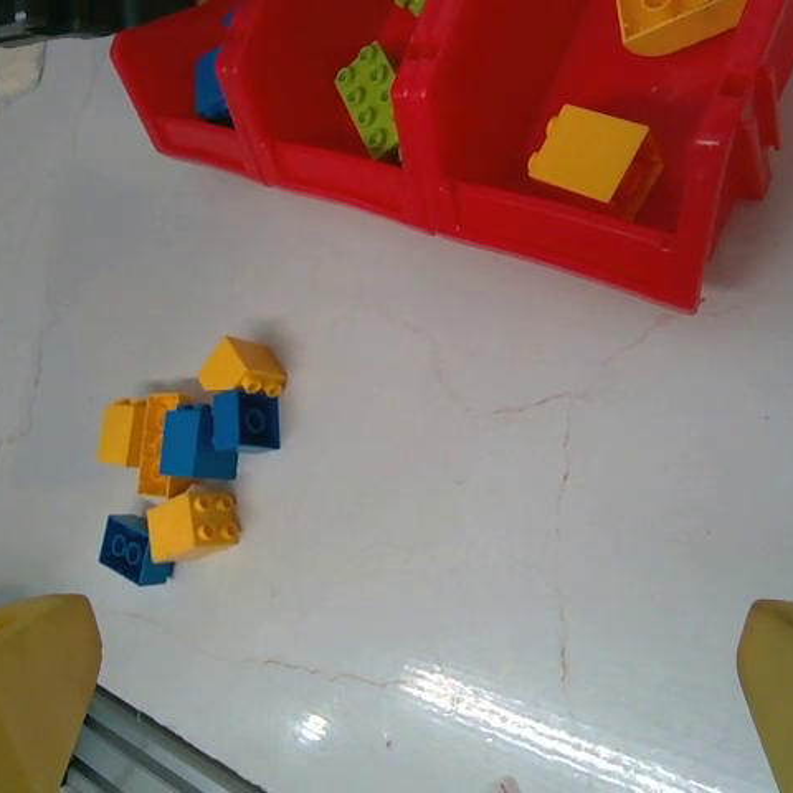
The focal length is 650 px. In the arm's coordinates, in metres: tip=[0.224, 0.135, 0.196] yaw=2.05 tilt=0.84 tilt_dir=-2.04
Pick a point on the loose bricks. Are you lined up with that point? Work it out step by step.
Loose bricks: pixel (190, 455)
Where the gripper would land, going straight down: (679, 559)
Offset right in the picture ≈ -0.250 m
Offset up in the picture ≈ 0.048 m
Picture right, in the arm's axes = (cos(yaw), sin(yaw)) = (cos(2.05), sin(2.05)) = (-0.461, 0.887)
Picture up, in the arm's axes = (-sin(yaw), cos(yaw)) = (-0.887, -0.461)
Move = offset right * picture right + offset up * picture up = -0.250 * (-0.461, 0.887) + 0.048 * (-0.887, -0.461) = (0.073, -0.244) m
Target = tip + move = (0.224, 0.135) + (0.073, -0.244) = (0.297, -0.109) m
Length of the move = sqrt(0.073^2 + (-0.244)^2) = 0.255 m
Lined up (within 0.02 m)? 0.255 >= 0.02, so no
